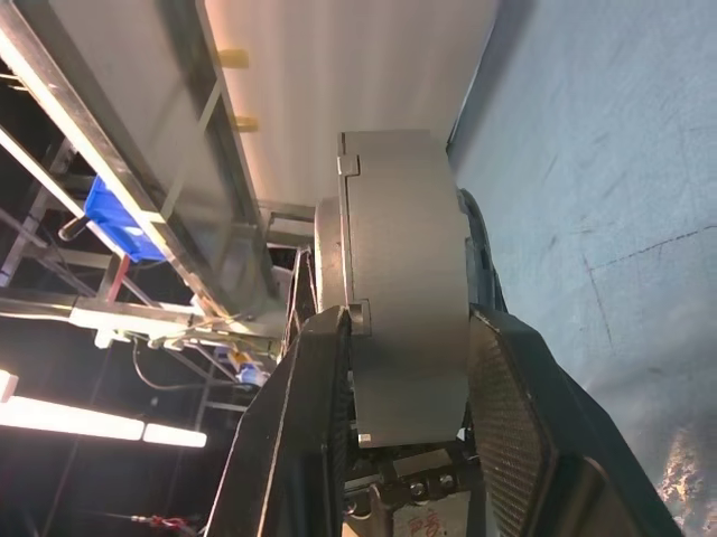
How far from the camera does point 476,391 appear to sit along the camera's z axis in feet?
0.292

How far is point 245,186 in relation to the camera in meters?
0.844

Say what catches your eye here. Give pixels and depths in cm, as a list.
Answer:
- housing (409, 326): 9.3 cm

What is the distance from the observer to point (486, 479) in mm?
83

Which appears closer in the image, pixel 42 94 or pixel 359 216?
pixel 359 216

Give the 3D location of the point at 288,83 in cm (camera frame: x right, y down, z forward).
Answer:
(-10.5, -29.4, 69.8)

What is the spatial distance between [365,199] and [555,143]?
10.78 inches

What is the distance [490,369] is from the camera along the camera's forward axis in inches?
3.17

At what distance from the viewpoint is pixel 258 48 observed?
0.642 m

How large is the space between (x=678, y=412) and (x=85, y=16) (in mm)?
467

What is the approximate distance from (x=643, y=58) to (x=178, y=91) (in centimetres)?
49.3

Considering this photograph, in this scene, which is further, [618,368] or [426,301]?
[618,368]

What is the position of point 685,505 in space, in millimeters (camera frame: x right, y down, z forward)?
(122, 87, 163)

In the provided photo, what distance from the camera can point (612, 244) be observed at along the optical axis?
23.1cm

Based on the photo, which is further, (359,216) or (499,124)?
(499,124)

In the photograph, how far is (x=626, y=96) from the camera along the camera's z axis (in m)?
0.237

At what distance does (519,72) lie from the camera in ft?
1.392

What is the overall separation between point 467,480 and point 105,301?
0.873 meters
